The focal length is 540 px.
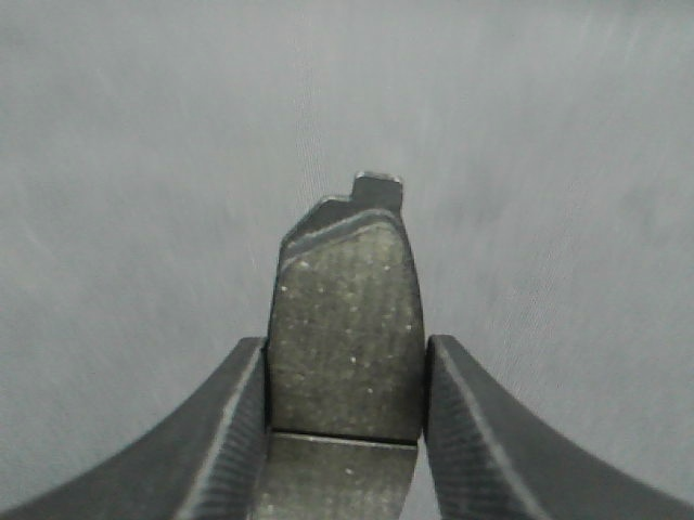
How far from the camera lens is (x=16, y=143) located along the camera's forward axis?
0.414m

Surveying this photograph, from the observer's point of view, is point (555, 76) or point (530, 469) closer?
point (530, 469)

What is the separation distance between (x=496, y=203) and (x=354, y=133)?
113 millimetres

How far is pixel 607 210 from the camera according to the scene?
1.136 feet

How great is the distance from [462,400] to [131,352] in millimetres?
289

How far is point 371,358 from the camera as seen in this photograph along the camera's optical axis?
4.53 inches

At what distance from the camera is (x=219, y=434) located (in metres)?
0.078

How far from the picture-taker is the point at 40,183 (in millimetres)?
395

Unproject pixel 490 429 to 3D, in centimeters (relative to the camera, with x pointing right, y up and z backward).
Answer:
(2.2, -2.8, -8.1)

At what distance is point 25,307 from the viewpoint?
35.2 centimetres

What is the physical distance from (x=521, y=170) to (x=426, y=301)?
4.56 inches

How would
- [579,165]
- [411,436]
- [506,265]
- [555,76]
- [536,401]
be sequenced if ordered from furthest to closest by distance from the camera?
[555,76] → [579,165] → [506,265] → [536,401] → [411,436]

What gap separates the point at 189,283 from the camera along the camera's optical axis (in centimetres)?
34.9

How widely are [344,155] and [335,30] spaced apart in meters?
0.125

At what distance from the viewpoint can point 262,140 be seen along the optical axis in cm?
39.5

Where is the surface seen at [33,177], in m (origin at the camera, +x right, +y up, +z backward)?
(-0.231, 0.049, -0.398)

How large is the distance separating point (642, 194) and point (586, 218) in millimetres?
41

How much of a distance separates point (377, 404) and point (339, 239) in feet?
0.120

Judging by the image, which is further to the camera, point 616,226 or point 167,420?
point 616,226

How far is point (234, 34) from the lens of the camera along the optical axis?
1.469 feet

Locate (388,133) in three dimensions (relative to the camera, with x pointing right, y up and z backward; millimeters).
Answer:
(31, 79, -388)

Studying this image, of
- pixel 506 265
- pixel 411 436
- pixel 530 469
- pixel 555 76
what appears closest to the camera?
pixel 530 469

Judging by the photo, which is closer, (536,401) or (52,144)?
(536,401)
